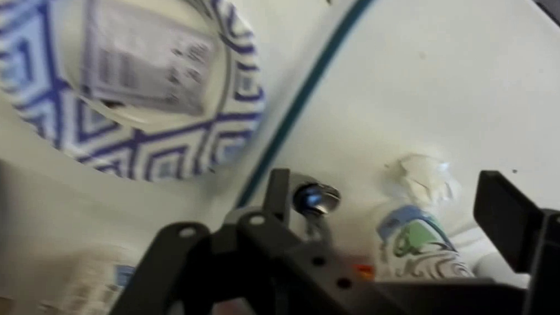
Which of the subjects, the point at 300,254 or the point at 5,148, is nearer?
the point at 300,254

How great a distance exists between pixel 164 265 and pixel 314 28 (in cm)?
20.8

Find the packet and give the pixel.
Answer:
(148,58)

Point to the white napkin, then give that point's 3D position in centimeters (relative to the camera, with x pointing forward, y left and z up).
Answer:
(427, 178), at (32.8, -12.1, -1.8)

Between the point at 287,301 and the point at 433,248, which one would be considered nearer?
the point at 287,301

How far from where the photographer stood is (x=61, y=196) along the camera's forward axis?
346 mm

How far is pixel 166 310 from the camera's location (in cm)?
8.6

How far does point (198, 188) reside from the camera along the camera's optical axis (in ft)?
1.122

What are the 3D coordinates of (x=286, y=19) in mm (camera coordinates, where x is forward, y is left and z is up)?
(264, -4, 91)

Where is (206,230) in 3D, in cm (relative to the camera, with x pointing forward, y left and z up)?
(11.6, 2.0, -2.0)

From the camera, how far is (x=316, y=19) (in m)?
0.264

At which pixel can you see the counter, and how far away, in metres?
[504,89], 0.295 metres

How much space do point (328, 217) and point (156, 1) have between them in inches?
8.79

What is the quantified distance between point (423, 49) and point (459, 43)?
0.99 inches

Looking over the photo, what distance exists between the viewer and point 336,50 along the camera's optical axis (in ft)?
0.906

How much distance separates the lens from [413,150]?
327 mm

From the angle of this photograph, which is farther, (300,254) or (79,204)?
(79,204)

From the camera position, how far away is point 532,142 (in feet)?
1.059

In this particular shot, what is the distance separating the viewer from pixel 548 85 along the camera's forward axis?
293 millimetres

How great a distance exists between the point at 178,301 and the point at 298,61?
217 mm
